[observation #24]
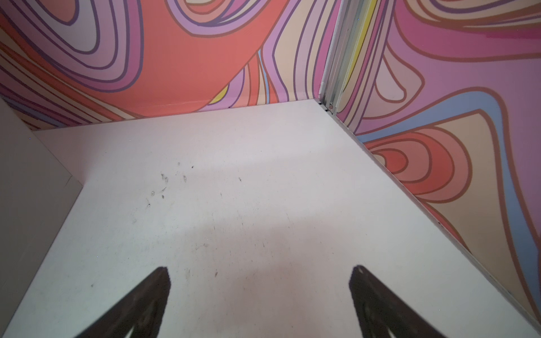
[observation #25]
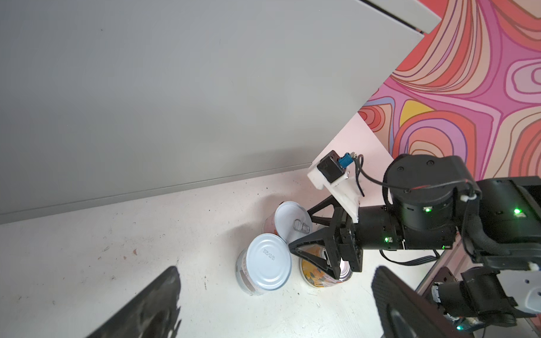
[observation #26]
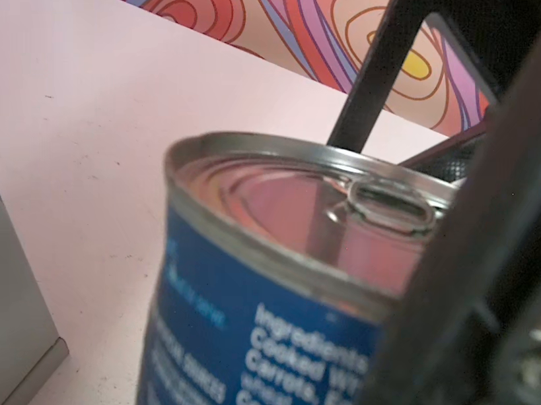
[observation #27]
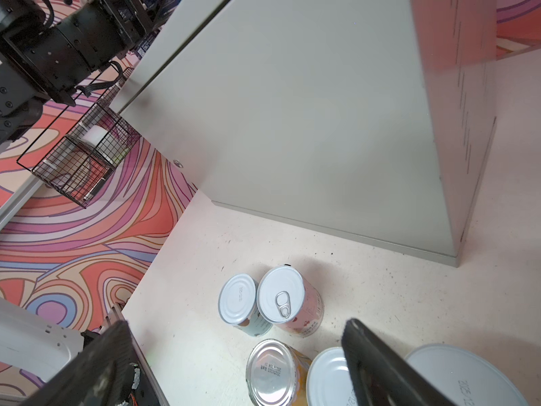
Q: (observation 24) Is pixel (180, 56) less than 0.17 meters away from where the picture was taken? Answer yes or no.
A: No
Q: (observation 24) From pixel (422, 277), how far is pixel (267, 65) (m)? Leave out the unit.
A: 0.387
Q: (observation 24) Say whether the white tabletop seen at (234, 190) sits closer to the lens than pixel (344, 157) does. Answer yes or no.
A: Yes
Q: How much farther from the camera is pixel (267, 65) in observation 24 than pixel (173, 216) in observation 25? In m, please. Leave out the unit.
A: 0.052
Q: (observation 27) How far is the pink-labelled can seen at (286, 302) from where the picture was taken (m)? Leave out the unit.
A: 0.308
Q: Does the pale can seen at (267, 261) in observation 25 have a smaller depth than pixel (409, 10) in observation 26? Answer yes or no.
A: No
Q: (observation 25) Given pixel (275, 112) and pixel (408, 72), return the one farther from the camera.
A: pixel (408, 72)
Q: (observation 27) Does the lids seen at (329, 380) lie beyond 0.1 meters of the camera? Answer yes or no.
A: Yes
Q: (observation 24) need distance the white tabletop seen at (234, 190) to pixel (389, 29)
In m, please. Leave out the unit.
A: 0.340
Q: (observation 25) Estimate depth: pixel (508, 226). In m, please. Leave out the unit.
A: 0.193
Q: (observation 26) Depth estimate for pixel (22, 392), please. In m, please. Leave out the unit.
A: 0.294
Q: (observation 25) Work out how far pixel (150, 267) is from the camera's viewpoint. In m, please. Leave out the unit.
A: 0.292
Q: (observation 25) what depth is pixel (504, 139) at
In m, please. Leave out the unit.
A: 0.525
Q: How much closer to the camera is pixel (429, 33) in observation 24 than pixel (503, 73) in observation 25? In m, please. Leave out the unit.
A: 0.258
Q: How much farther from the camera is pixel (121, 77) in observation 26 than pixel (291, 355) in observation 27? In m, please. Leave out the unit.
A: 0.276
